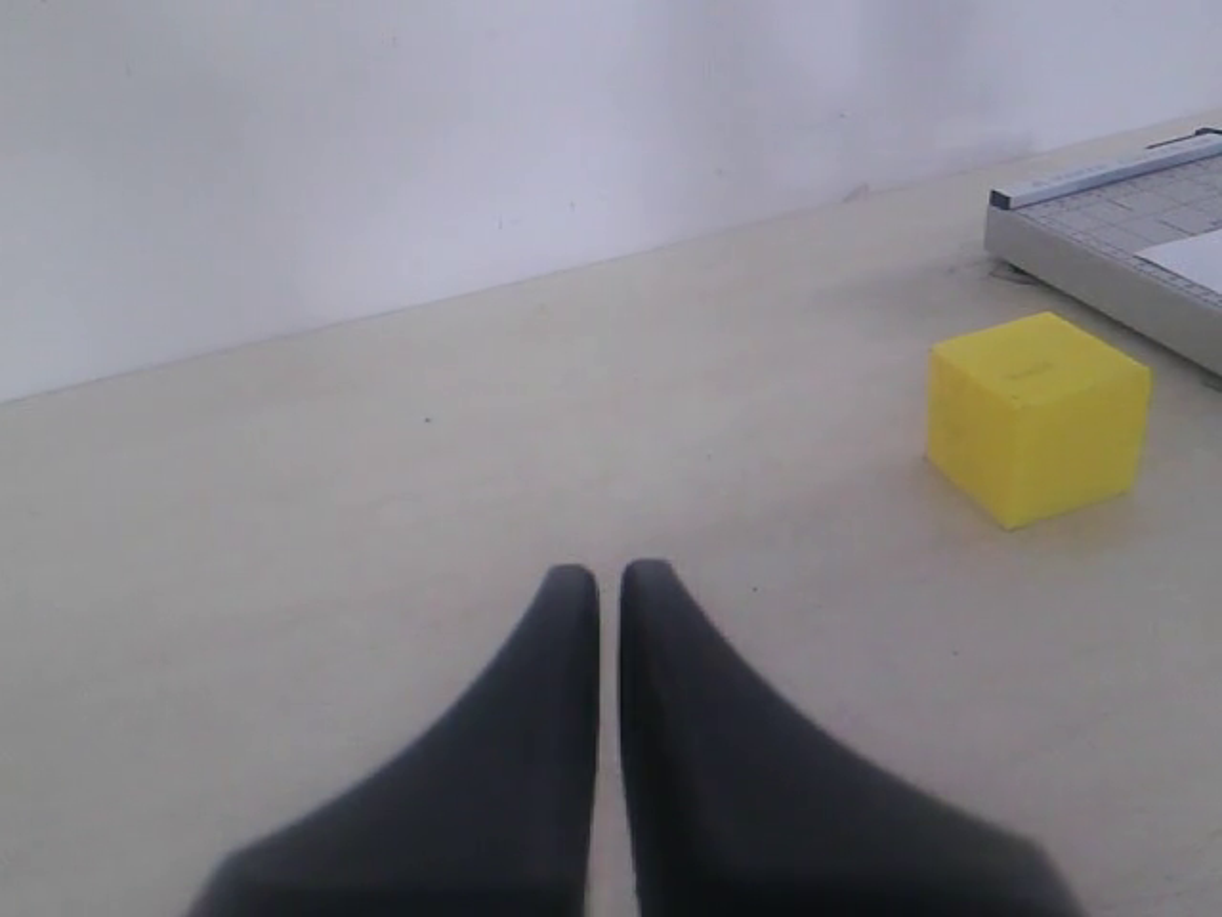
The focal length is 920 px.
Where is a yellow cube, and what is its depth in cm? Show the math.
Position in the image: (1037, 405)
Edges: (1013, 321), (1066, 511)
Size in the image = sqrt((1066 - 1013)^2 + (511 - 321)^2) = 197 px
Real size ≈ 8.4 cm
Depth = focal length * real size / size in the image = 920 * 8.4 / 197 = 39.2 cm
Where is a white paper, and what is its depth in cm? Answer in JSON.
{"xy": [1194, 258], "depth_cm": 48.9}
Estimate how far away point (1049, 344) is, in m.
0.392
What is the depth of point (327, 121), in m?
0.595
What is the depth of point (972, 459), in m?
0.396
